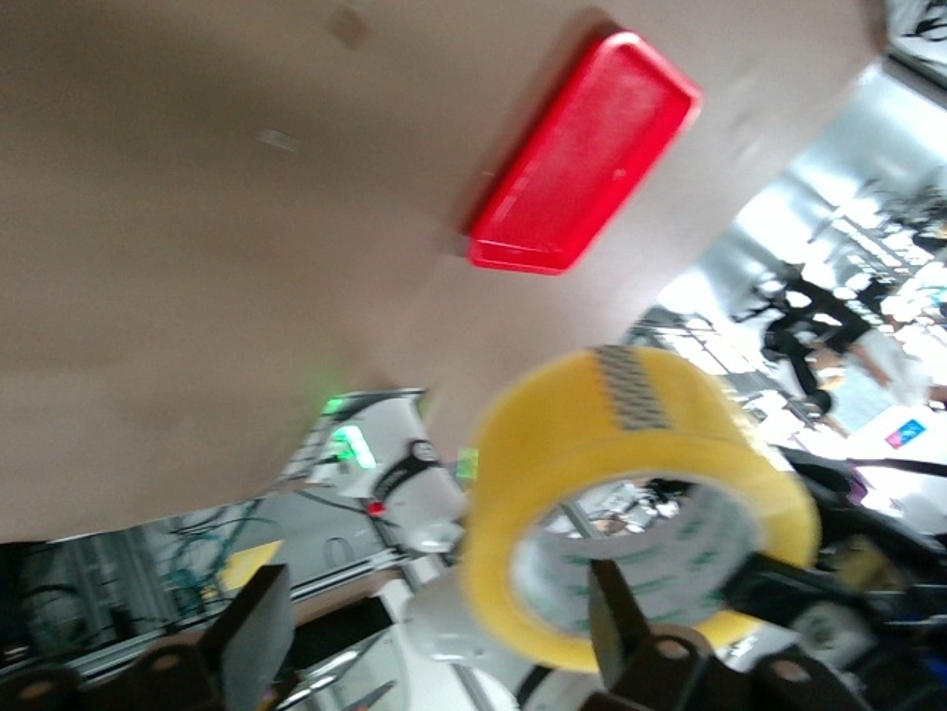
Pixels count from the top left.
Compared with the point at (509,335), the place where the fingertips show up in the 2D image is lower.
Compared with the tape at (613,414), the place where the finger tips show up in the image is lower.
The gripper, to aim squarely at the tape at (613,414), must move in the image up.
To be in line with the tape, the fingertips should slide 6.7 centimeters to the right.
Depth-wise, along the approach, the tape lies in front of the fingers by 8.0 centimeters.
